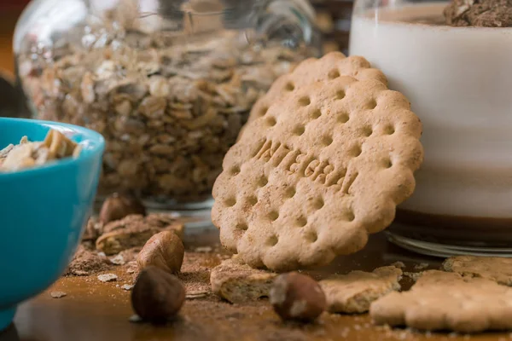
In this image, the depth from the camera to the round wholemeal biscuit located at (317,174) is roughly 35 centimetres.
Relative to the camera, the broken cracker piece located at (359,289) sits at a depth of 32 centimetres.
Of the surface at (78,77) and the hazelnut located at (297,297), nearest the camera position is the hazelnut located at (297,297).
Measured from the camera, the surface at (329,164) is 35 centimetres away.
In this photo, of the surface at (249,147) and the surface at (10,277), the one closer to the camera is the surface at (10,277).
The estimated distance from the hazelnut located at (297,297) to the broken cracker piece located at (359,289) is 2 centimetres.
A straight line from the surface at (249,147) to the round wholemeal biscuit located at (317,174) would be 3 centimetres long.
